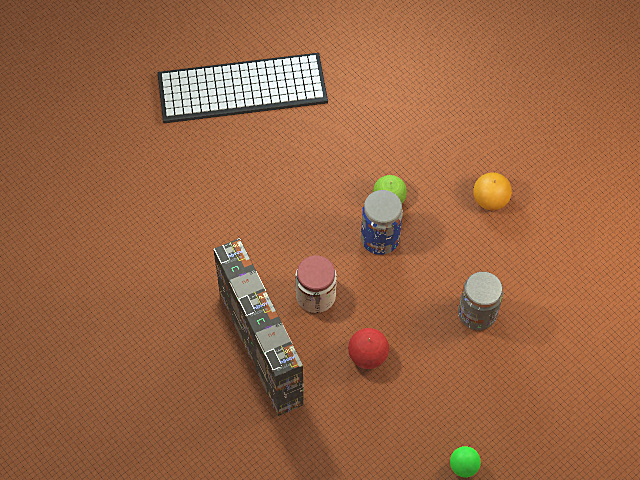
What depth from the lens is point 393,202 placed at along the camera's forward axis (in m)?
2.569

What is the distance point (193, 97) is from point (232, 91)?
0.085m

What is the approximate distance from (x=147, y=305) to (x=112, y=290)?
0.260ft

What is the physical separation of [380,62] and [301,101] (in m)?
0.209

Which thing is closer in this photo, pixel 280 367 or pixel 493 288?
pixel 280 367

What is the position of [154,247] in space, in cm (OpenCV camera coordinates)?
(-33.8, 1.5, 267.3)

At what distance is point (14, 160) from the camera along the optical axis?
2.770m

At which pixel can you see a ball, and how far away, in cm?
[465, 461], 240.2 cm

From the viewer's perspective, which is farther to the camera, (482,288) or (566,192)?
(566,192)

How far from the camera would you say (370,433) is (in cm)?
248.5

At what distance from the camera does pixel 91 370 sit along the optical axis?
2.543 meters

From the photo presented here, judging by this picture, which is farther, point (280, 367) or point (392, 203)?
point (392, 203)

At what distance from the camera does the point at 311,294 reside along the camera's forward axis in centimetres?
252.8

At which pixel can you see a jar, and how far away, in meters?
[381,222], 2.550 meters

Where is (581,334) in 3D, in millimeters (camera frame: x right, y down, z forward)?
(516, 187, 2586)

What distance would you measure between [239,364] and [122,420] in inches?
9.77

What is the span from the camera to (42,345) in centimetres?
256.8

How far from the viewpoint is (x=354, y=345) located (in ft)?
8.213

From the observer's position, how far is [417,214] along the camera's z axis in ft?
8.902
